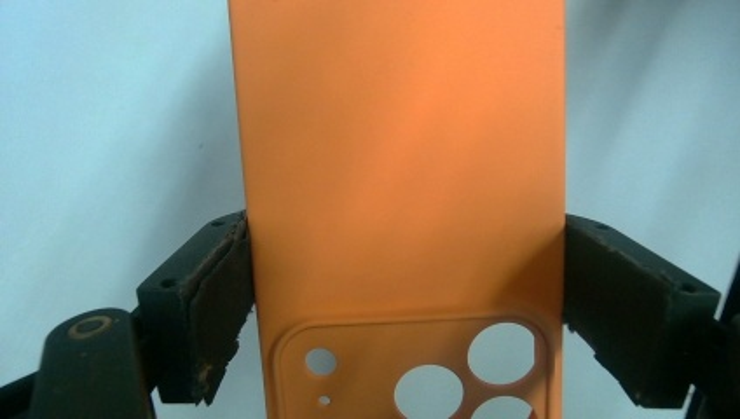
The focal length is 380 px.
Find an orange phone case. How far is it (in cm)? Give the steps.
Location: (402, 91)
Edge pixels: (248, 209), (562, 209)
Apparent span = 562 − 248 = 314 px
Actual span ≈ 6.6 cm
Depth = focal length × actual span ÷ apparent span = 380 × 6.6 ÷ 314 = 8.0 cm
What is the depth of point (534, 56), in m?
0.075
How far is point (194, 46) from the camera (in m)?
0.180
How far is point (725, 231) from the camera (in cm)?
18.6
